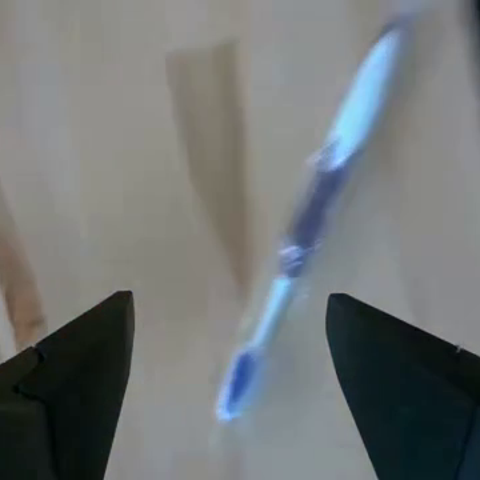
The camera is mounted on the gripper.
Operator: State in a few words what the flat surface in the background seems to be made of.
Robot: Light wood or wood-look laminate
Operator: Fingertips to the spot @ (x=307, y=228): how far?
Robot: approximately 10.9 cm
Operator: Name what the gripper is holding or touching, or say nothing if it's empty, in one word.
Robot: Nothing
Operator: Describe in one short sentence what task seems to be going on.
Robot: The gripper seems to be moving in to pick up a long blue and white object.
